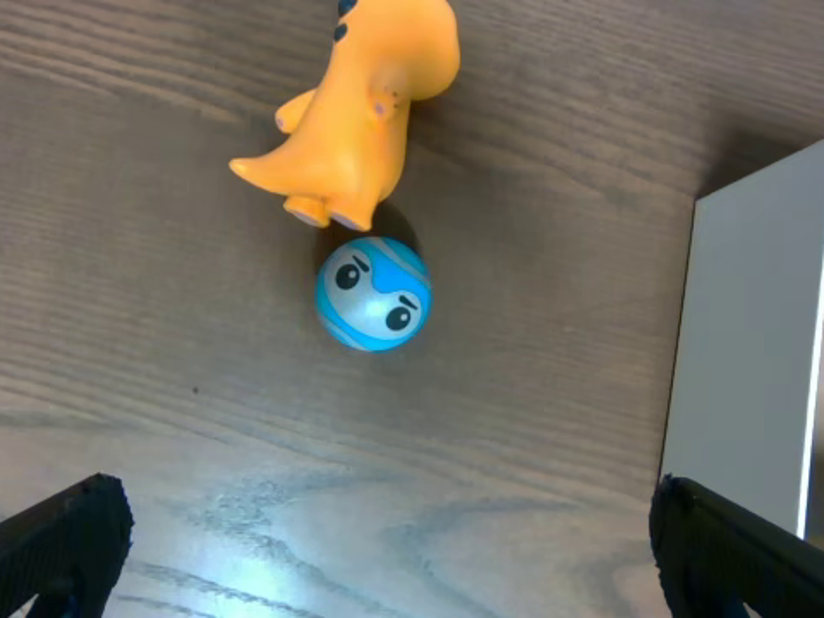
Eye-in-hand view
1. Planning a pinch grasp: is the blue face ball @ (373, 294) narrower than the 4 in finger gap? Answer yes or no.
yes
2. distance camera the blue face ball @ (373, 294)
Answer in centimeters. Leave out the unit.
25.9
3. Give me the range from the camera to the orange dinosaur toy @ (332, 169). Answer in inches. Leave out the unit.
10.5
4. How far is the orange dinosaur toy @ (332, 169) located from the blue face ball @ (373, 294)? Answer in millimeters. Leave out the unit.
64
